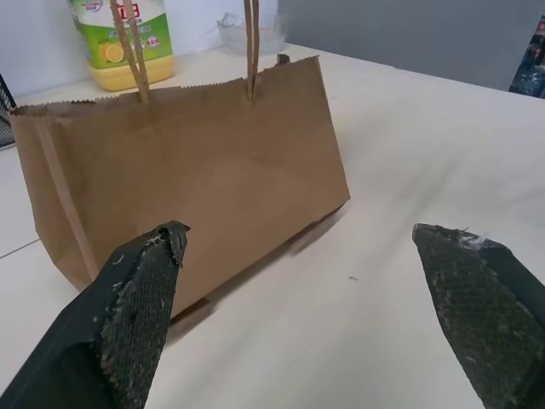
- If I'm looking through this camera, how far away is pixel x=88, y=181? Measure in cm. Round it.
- Around 15 cm.
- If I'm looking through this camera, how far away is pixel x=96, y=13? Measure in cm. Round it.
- Around 49 cm.
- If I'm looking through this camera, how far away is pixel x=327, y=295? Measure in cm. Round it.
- Around 24 cm.
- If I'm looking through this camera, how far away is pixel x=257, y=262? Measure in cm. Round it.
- Around 26 cm.
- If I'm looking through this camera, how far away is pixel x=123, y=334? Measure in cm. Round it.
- Around 6 cm.
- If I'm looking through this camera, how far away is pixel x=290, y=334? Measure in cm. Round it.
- Around 21 cm.
